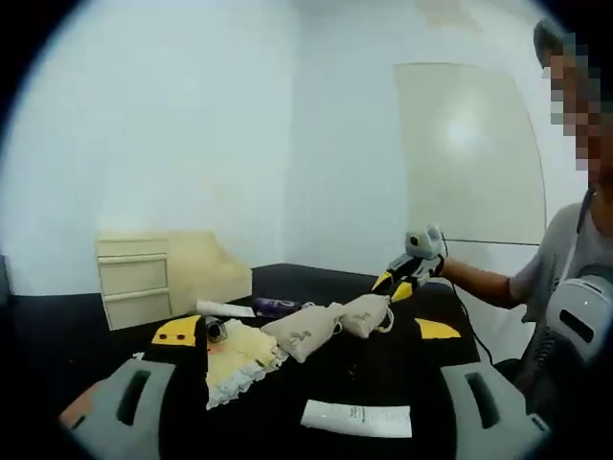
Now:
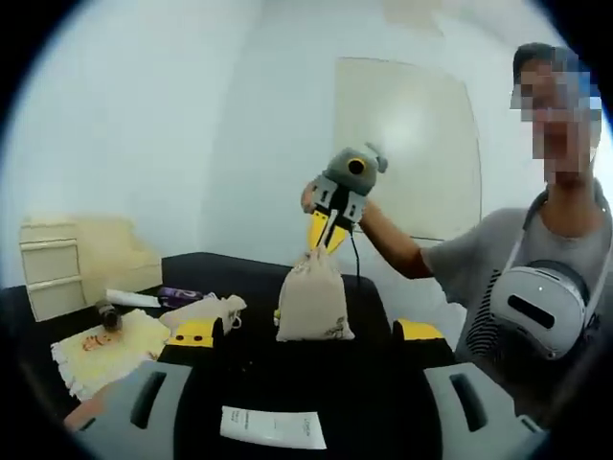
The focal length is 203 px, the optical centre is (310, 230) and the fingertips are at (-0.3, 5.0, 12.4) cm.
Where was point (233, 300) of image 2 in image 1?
[334, 308]
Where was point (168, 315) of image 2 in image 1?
[270, 325]
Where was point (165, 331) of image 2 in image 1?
[270, 340]
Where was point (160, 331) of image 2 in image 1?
[265, 340]
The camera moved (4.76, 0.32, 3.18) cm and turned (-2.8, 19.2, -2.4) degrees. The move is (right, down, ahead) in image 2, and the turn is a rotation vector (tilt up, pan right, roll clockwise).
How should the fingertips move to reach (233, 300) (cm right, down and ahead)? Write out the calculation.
Match in image 1: (334, 308)
Lens distortion: too large to triangulate
Depth ≈ 27.0 cm
Right of the camera ≈ -11.3 cm
Down from the camera ≈ 10.3 cm
From the fingertips = (right, down, depth) - fingertips = (-11.3, 10.3, 27.0) - (-0.3, 5.0, 12.4) = (-11.0, 5.3, 14.6) cm
Between the fingers? no
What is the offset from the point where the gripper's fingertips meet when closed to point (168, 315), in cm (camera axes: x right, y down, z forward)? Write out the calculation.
Match in image 1: (270, 325)
Lens distortion: too large to triangulate
Depth ≈ 20.6 cm
Right of the camera ≈ -19.2 cm
Down from the camera ≈ 11.6 cm
From the fingertips = (right, down, depth) - fingertips = (-19.2, 11.6, 20.6) - (-0.3, 5.0, 12.4) = (-18.9, 6.6, 8.2) cm
Between the fingers? no
